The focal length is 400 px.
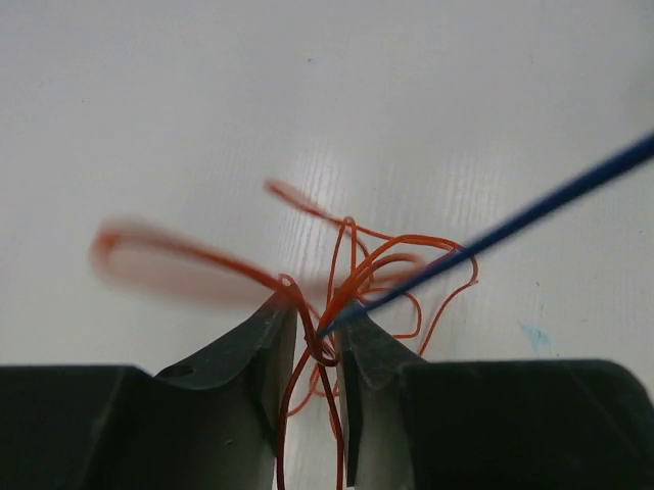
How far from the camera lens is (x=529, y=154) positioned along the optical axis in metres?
0.246

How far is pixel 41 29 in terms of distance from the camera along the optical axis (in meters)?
0.278

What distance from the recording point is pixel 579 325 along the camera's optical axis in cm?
22.1

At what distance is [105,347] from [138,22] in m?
0.221

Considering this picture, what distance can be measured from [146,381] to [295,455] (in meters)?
0.200

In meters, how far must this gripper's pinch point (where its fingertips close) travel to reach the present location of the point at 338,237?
0.091

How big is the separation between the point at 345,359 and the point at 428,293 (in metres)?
0.155

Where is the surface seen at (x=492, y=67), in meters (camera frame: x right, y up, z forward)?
(0.107, 0.121, 0.261)

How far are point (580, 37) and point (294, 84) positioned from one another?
0.637 ft

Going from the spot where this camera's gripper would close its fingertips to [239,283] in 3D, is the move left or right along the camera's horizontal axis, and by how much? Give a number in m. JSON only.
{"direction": "left", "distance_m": 0.046}

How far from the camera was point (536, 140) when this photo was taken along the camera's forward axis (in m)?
0.248

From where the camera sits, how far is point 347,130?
0.253 metres

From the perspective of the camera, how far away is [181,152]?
0.252 metres

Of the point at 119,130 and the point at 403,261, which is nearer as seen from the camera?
the point at 403,261

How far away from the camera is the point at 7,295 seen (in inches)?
9.20

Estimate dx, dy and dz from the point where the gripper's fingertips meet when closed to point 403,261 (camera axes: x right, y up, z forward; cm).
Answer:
(4.7, 1.0, 7.8)

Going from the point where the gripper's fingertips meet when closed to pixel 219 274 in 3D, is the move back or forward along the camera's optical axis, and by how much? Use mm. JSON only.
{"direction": "forward", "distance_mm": 84}

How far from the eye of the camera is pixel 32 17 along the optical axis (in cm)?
28.0

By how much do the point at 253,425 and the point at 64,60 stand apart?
310 mm

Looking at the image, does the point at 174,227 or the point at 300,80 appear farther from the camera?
the point at 300,80

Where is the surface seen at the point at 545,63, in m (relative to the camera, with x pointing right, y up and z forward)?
(0.142, 0.123, 0.261)

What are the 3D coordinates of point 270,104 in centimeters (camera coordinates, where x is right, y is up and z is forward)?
(-3.9, 9.5, 25.9)

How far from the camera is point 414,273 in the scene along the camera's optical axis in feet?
0.737

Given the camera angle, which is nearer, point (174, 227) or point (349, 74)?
point (174, 227)

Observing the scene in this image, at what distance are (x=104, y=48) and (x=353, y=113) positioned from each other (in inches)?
7.04
